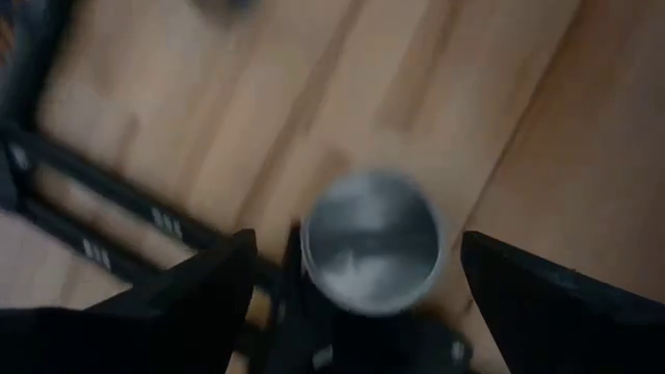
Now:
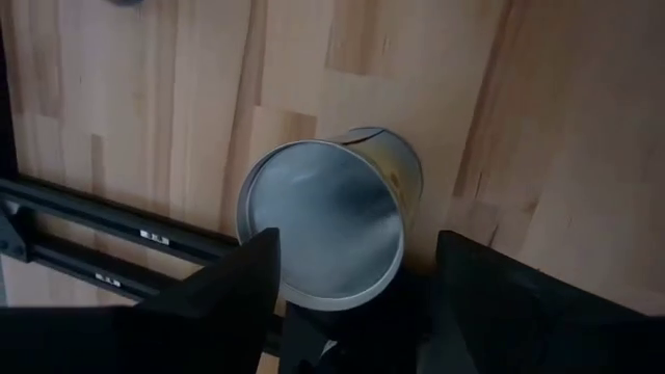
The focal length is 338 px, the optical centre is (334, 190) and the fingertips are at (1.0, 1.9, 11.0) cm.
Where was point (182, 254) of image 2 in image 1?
[181, 244]
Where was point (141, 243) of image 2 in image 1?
[143, 225]
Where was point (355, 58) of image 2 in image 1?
[401, 118]
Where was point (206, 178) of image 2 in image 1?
[235, 182]
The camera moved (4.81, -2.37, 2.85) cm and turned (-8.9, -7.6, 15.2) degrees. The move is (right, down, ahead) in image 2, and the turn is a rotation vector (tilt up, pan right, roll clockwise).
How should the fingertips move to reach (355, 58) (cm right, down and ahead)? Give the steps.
Same point in image 1: (401, 118)
Lens distortion: small
Corrected for the turn = (401, 118) rotated by (8.9, 7.6, -15.2) degrees = (423, 35)
Shift in x = 423 − 355 = 68 px
Pixels from centre = 423 − 334 = 89 px
Depth = (focal length × move right − pixels from centre × move ahead) / shift = (338 × 4.81 − 89 × 2.85) / 68 = (1625.78 − 253.65) / 68 = 1372.13 / 68 = 20.2 cm
Right of the camera = (x − centre x) × depth / focal length = (355 − 334) × 20.2 / 338 = 1.3 cm
Down from the camera = (y − centre y) × depth / focal length = (58 − 190) × 20.2 / 338 = -7.9 cm
Offset = (right, down, depth) − fingertips = (1.3, -7.9, 20.2) − (1.0, 1.9, 11.0) = (0.3, -9.8, 9.2) cm
Is that point where the fingertips would close? no
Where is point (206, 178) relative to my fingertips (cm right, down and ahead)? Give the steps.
Same point in image 1: (235, 182)
Lens distortion: small
Corrected for the turn = (235, 182) rotated by (8.9, 7.6, -15.2) degrees = (275, 151)
Shift in x = 275 − 206 = 69 px
Pixels from centre = 275 − 334 = -59 px
Depth = (focal length × move right − pixels from centre × move ahead) / shift = (338 × 4.81 − (-59) × 2.85) / 69 = (1625.78 − (-168.15)) / 69 = 1793.93 / 69 = 26.0 cm
Right of the camera = (x − centre x) × depth / focal length = (206 − 334) × 26.0 / 338 = -9.8 cm
Down from the camera = (y − centre y) × depth / focal length = (178 − 190) × 26.0 / 338 = -0.9 cm
Offset = (right, down, depth) − fingertips = (-9.8, -0.9, 26.0) − (1.0, 1.9, 11.0) = (-10.8, -2.8, 15.0) cm
Is that point where the fingertips would close? no
